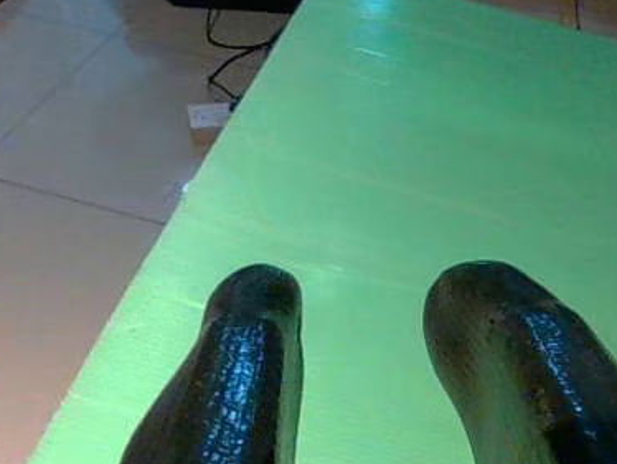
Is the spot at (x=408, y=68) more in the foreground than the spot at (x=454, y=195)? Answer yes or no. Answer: no
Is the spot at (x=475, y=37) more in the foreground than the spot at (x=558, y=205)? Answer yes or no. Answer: no
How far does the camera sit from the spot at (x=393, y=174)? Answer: about 39 centimeters
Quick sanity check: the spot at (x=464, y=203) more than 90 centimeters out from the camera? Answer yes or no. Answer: no
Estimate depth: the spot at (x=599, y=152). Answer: about 43 centimeters
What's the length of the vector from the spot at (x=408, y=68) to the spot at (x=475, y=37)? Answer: about 8 centimeters
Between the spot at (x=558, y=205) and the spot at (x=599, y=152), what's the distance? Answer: about 7 centimeters
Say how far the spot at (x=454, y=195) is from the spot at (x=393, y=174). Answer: about 4 centimeters
